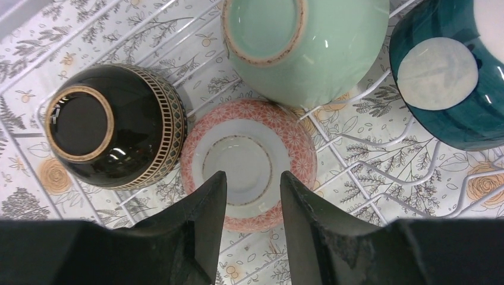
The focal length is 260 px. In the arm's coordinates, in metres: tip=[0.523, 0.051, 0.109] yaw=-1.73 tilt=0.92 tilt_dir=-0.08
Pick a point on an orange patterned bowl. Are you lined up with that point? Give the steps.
Orange patterned bowl: pixel (249, 141)
Spot straight below the gripper: (256, 174)
Error right in the picture ≈ -0.004 m
Error up in the picture ≈ 0.022 m
Picture right, in the arm's axes = (cos(yaw), sin(yaw)) = (cos(-1.73), sin(-1.73)) = (-0.159, -0.987)
Picture up, in the arm's axes = (-sin(yaw), cos(yaw)) = (0.987, -0.159)
Move = error right × picture right + error up × picture up = -0.004 × (-0.159, -0.987) + 0.022 × (0.987, -0.159) = (0.022, 0.000) m
Target = tip + move = (0.523, 0.051) + (0.022, 0.000) = (0.545, 0.051) m
Distance to move = √(0.022² + 0.000²) = 0.022 m
Lined up (within 0.02 m)? 0.022 ≥ 0.02, so no
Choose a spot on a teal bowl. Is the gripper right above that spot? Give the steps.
Teal bowl: pixel (447, 41)
Spot straight below the gripper: (256, 174)
Error right in the picture ≈ 0.107 m
Error up in the picture ≈ 0.075 m
Picture right, in the arm's axes = (cos(yaw), sin(yaw)) = (cos(-1.73), sin(-1.73)) = (-0.159, -0.987)
Picture up, in the arm's axes = (-sin(yaw), cos(yaw)) = (0.987, -0.159)
Move = error right × picture right + error up × picture up = 0.107 × (-0.159, -0.987) + 0.075 × (0.987, -0.159) = (0.057, -0.118) m
Target = tip + move = (0.523, 0.051) + (0.057, -0.118) = (0.580, -0.067) m
Distance to move = √(0.057² + (-0.118)²) = 0.131 m
Lined up (within 0.02 m)? 0.131 ≥ 0.02, so no
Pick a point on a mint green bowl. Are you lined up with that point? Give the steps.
Mint green bowl: pixel (303, 44)
Spot straight below the gripper: (256, 174)
Error right in the picture ≈ 0.029 m
Error up in the picture ≈ 0.073 m
Picture right, in the arm's axes = (cos(yaw), sin(yaw)) = (cos(-1.73), sin(-1.73)) = (-0.159, -0.987)
Picture up, in the arm's axes = (-sin(yaw), cos(yaw)) = (0.987, -0.159)
Move = error right × picture right + error up × picture up = 0.029 × (-0.159, -0.987) + 0.073 × (0.987, -0.159) = (0.067, -0.040) m
Target = tip + move = (0.523, 0.051) + (0.067, -0.040) = (0.590, 0.011) m
Distance to move = √(0.067² + (-0.040)²) = 0.078 m
Lined up (within 0.02 m)? 0.078 ≥ 0.02, so no
